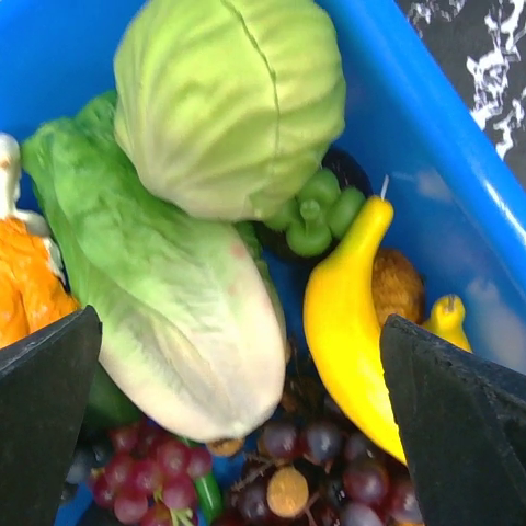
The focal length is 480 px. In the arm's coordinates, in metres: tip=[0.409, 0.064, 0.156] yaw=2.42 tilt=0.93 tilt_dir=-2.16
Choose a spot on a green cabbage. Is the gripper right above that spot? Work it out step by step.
Green cabbage: at (227, 65)
Going straight down, the gripper lands at: (265, 315)
Gap right in the image ≈ -0.002 m
Gap up in the image ≈ 0.083 m
Image right, in the arm's axes = (cos(yaw), sin(yaw)) = (cos(2.42), sin(2.42)) = (-0.751, 0.661)
Image up, in the arm's axes = (-sin(yaw), cos(yaw)) = (-0.661, -0.751)
Move = gap right * image right + gap up * image up = -0.002 * (-0.751, 0.661) + 0.083 * (-0.661, -0.751) = (-0.053, -0.064) m
Target = tip + move = (0.409, 0.064) + (-0.053, -0.064) = (0.356, 0.000) m
Length of the move = sqrt((-0.053)^2 + (-0.064)^2) = 0.083 m
Lined up (within 0.02 m)? 0.083 >= 0.02, so no
